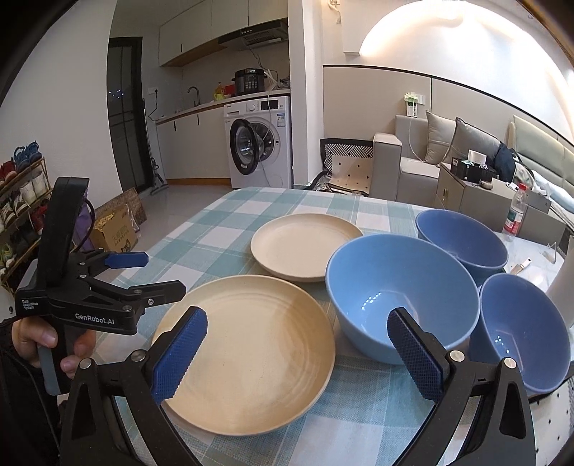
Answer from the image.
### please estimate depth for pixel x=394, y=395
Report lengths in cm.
17.3 centimetres

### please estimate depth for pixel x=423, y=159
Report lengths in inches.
62.5 inches

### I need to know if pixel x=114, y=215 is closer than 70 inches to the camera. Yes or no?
yes

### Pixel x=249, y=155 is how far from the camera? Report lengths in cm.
171.2 centimetres

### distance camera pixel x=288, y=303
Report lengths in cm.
26.9 centimetres

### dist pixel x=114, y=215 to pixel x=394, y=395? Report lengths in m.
1.564 metres

